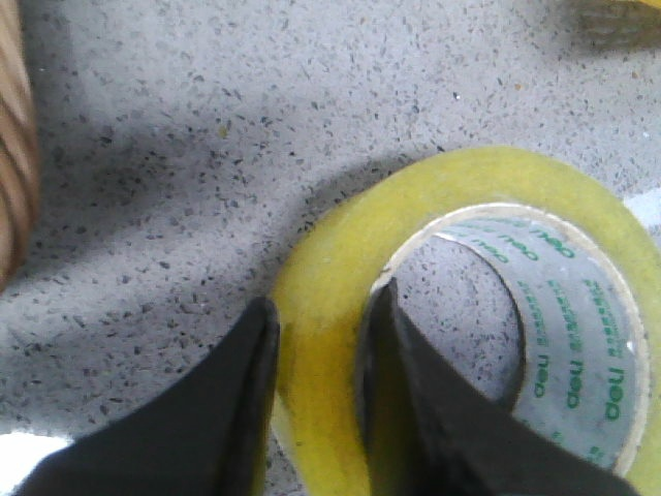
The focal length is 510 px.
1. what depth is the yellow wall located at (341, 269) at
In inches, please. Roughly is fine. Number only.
5
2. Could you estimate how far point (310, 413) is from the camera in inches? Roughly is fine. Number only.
4
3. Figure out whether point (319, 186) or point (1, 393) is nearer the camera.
point (1, 393)
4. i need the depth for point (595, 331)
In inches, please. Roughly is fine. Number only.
6
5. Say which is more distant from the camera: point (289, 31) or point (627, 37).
point (627, 37)
